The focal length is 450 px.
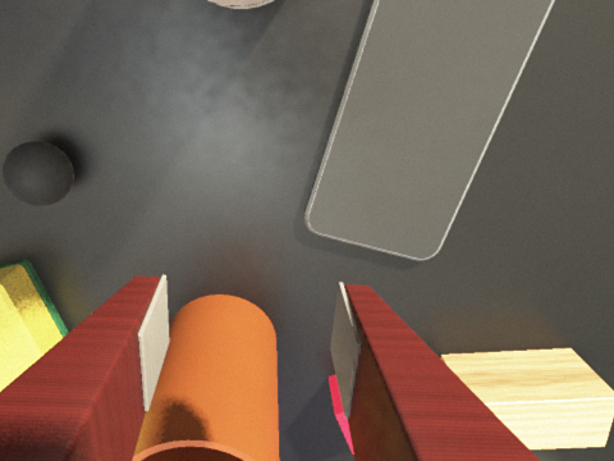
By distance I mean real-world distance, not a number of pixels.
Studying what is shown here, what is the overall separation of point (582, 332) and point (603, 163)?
0.338 feet

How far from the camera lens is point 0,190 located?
222 mm

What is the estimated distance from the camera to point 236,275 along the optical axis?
0.252 meters

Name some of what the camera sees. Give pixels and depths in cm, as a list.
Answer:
- phone [418,119]: 21.9 cm
- mug [215,387]: 18.7 cm
- block [541,395]: 25.0 cm
- ball [37,173]: 19.2 cm

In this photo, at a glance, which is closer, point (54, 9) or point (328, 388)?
point (54, 9)

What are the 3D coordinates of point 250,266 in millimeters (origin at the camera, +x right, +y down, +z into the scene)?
(-32, 20, 250)

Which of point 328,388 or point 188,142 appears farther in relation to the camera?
point 328,388

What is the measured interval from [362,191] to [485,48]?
0.271ft

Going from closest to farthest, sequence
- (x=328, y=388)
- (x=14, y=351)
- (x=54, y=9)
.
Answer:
(x=54, y=9), (x=14, y=351), (x=328, y=388)

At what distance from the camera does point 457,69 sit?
0.212 m

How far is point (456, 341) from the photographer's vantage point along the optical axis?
279mm

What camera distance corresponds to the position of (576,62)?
22.3 cm

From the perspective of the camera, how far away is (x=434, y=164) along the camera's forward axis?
0.228m

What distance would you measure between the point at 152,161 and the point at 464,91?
15.3 centimetres

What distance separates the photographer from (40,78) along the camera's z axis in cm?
20.4

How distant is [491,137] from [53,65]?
0.215 m

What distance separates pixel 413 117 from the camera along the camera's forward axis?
218 millimetres

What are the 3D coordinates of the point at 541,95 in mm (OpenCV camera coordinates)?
(111, -64, 228)
